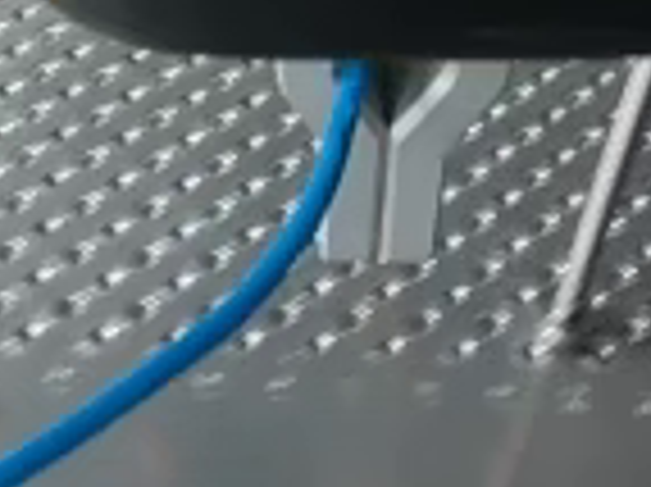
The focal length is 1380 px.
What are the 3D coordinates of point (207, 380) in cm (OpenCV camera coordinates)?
(-3.2, 3.7, 37.3)

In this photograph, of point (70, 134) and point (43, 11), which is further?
point (43, 11)

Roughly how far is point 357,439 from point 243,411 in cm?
3.1

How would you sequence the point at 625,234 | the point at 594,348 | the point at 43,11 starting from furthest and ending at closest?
the point at 43,11 → the point at 625,234 → the point at 594,348

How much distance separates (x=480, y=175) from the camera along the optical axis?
0.440 meters

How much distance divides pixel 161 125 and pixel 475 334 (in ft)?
0.410

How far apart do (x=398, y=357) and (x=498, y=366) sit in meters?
0.028

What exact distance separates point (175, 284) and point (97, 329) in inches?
1.11

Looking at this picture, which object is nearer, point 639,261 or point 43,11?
point 639,261

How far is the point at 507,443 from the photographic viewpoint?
14.50 inches

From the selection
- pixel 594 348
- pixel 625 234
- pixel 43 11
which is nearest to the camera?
pixel 594 348

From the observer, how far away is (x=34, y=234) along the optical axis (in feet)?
1.320

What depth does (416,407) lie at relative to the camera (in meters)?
0.373

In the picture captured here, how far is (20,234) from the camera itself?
1.319 ft

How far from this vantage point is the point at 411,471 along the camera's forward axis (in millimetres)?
359

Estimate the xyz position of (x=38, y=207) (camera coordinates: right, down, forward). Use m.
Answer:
(-0.086, -0.011, 0.410)

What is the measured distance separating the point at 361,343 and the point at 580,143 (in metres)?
0.116

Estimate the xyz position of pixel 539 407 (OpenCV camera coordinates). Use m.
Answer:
(0.057, 0.044, 0.377)

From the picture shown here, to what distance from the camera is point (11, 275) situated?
0.391 meters

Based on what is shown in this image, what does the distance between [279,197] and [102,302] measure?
0.067 m

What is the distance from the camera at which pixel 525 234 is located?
0.421 m

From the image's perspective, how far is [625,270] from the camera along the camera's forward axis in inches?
16.40
